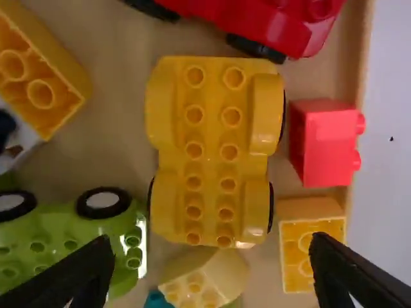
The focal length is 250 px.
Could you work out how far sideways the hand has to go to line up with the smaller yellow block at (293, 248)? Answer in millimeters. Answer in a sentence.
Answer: Laterally, the smaller yellow block at (293, 248) lies away from the gripper tips by 43 millimeters to the right.
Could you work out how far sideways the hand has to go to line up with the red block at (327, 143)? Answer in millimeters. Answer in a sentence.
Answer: Laterally, the red block at (327, 143) lies away from the gripper tips by 45 millimeters to the right.
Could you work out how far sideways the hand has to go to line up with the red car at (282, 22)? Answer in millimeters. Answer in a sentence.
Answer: Laterally, the red car at (282, 22) lies away from the gripper tips by 25 millimeters to the right.
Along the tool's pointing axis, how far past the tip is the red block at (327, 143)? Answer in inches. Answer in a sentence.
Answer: The red block at (327, 143) lies ahead of the gripper tips, along the gripper axis, by 0.8 inches.
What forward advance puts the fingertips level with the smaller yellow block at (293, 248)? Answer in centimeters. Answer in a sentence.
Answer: The remaining forward travel before the fingers are even with the smaller yellow block at (293, 248) is 2.7 centimeters.
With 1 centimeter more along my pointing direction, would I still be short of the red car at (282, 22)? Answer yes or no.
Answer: Yes.
